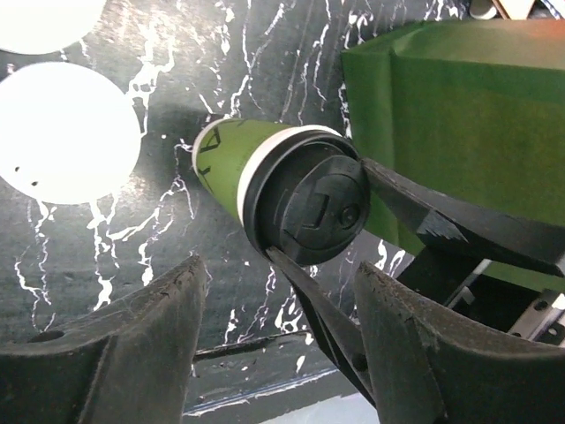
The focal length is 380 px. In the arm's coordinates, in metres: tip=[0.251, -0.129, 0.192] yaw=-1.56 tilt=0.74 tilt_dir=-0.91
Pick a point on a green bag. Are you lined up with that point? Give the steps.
Green bag: at (508, 109)
Where the gripper would land if it went straight down: (139, 154)
Offset right in the picture: about 0.191 m
Offset up in the picture: about 0.037 m
Picture right, in the arm's axes = (cos(yaw), sin(yaw)) = (cos(-1.56), sin(-1.56)) = (0.011, -1.000)
Picture up, in the arm's axes = (-sin(yaw), cos(yaw)) = (1.000, 0.011)
Move = offset right * picture right + offset up * picture up = 0.191 * (0.011, -1.000) + 0.037 * (1.000, 0.011) = (0.039, -0.191) m
Goal = tip + move = (0.251, -0.129) + (0.039, -0.191) = (0.290, -0.320) m
Length of the move = sqrt(0.039^2 + (-0.191)^2) = 0.195 m
Lined up (within 0.02 m)? 0.195 >= 0.02, so no
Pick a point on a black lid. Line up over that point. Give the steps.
Black lid: at (311, 209)
Where the gripper would land if it went straight down: (139, 154)
Offset right in the picture: about 0.057 m
Offset up in the picture: about -0.011 m
Picture right, in the arm's axes = (cos(yaw), sin(yaw)) = (cos(-1.56), sin(-1.56)) = (0.011, -1.000)
Picture up, in the arm's axes = (-sin(yaw), cos(yaw)) = (1.000, 0.011)
Move = offset right * picture right + offset up * picture up = 0.057 * (0.011, -1.000) + (-0.011) * (1.000, 0.011) = (-0.010, -0.057) m
Goal = tip + move = (0.251, -0.129) + (-0.010, -0.057) = (0.241, -0.186) m
Length of the move = sqrt((-0.010)^2 + (-0.057)^2) = 0.058 m
Lined up before the move (within 0.02 m)? 0.058 >= 0.02, so no
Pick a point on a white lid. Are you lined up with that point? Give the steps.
White lid: at (58, 127)
Where the gripper would land if it went straight down: (139, 154)
Offset right in the picture: about -0.048 m
Offset up in the picture: about 0.029 m
Picture right, in the arm's axes = (cos(yaw), sin(yaw)) = (cos(-1.56), sin(-1.56)) = (0.011, -1.000)
Picture up, in the arm's axes = (-sin(yaw), cos(yaw)) = (1.000, 0.011)
Move = offset right * picture right + offset up * picture up = -0.048 * (0.011, -1.000) + 0.029 * (1.000, 0.011) = (0.028, 0.048) m
Goal = tip + move = (0.251, -0.129) + (0.028, 0.048) = (0.279, -0.081) m
Length of the move = sqrt(0.028^2 + 0.048^2) = 0.056 m
Lined up (within 0.02 m)? 0.056 >= 0.02, so no
